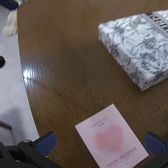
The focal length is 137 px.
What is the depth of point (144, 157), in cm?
18.3
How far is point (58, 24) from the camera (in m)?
0.324
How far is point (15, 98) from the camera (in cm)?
108.4
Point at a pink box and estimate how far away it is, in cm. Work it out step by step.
Position in the image: (112, 140)
Edges: (91, 154), (131, 128)
Size in the image = sqrt((131 - 91)**2 + (154 - 128)**2) = 48 px
Real size ~ 7.1 cm
Distance = focal length * real size / size in the image = 137 * 7.1 / 48 = 20.3 cm
